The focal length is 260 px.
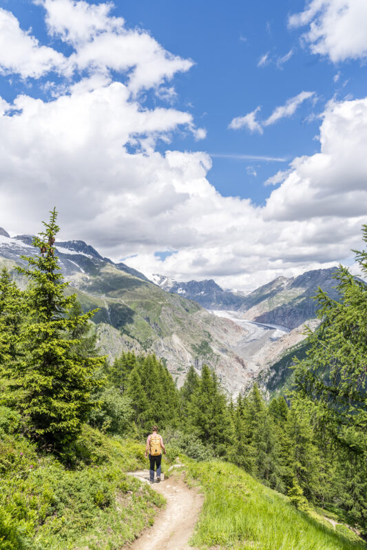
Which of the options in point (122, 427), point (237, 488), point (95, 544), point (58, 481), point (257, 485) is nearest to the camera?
point (95, 544)

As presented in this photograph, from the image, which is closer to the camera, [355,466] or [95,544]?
[95,544]

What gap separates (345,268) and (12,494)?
15343 millimetres

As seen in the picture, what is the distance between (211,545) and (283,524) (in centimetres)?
201

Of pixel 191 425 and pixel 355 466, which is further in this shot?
pixel 191 425

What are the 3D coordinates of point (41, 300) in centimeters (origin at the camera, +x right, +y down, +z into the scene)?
(-701, 128, 1262)

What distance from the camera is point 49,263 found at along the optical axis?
12.7 metres

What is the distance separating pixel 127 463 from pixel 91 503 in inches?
390

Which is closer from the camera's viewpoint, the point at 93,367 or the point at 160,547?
the point at 160,547

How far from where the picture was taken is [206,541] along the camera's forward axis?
6758 millimetres

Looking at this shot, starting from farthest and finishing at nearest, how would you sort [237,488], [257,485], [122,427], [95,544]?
[122,427], [257,485], [237,488], [95,544]

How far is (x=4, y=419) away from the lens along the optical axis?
1118 centimetres

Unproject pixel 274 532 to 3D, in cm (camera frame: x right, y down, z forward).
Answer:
(222, 629, 623)

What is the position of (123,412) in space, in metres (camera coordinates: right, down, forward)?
(-6.18, 14.25, 26.36)

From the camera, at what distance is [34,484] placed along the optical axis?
27.1 feet

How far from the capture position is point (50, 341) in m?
11.8

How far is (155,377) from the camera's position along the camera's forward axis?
164 feet

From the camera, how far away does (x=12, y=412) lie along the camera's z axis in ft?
38.4

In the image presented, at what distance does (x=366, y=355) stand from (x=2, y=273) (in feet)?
89.3

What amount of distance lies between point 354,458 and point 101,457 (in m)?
12.8

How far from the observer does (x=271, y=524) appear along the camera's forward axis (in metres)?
6.72

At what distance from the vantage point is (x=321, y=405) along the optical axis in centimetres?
1078

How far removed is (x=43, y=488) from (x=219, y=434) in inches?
1253
